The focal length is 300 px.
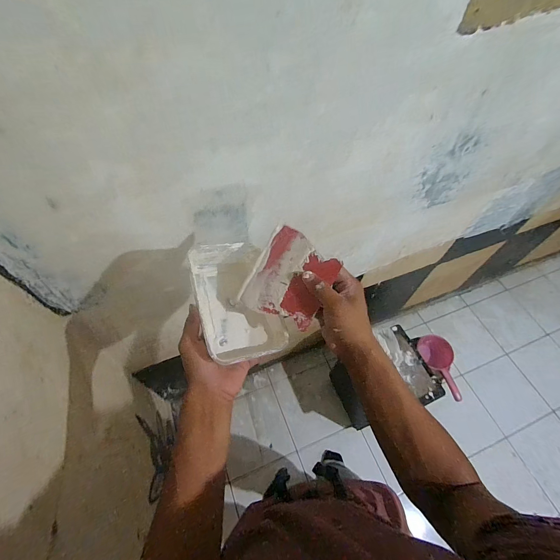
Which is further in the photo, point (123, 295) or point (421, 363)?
point (421, 363)

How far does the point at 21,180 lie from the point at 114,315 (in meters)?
0.357

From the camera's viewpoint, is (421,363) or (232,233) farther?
(421,363)

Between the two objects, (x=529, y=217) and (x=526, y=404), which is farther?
(x=526, y=404)

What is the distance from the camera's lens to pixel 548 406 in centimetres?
136.9

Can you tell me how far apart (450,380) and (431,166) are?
2.722ft

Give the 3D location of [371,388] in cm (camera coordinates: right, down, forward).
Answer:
(11.6, 13.7, 38.5)

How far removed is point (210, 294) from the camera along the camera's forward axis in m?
0.448

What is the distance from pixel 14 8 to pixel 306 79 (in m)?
0.304

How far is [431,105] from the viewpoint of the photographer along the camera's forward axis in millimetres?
534

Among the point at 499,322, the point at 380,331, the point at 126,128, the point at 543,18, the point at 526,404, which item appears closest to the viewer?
the point at 126,128

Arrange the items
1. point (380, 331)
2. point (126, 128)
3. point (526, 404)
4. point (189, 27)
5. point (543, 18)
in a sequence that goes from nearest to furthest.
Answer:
point (189, 27) → point (126, 128) → point (543, 18) → point (380, 331) → point (526, 404)

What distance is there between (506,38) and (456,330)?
1363 mm

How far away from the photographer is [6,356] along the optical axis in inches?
16.44

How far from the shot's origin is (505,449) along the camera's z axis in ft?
4.218

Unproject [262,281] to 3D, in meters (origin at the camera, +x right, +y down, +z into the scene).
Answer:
(-0.023, 0.002, 0.419)

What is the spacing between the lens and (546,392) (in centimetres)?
140.4

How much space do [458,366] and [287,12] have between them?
1564 millimetres

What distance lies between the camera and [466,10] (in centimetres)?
41.8

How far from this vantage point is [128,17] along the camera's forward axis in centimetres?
29.3

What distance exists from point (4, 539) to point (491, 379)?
170.4cm

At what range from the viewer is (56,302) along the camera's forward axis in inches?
21.71

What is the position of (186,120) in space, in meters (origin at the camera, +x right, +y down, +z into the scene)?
(-0.119, -0.203, 0.387)
